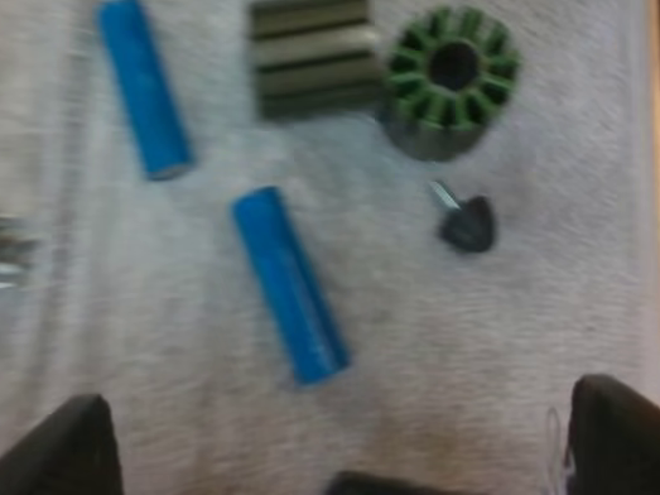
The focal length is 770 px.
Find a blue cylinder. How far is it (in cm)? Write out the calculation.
Position in the image: (307, 325)
Edge pixels: (250, 194), (327, 378)
Span in pixels = sqrt((327 - 250)^2 + (378 - 194)^2) = 199 px
True span: about 6.3 cm
Distance from the camera = focal length * true span / span in pixels = 770 * 6.3 / 199 = 24.4 cm
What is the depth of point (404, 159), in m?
0.266
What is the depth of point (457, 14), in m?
0.237
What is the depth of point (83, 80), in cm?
27.8
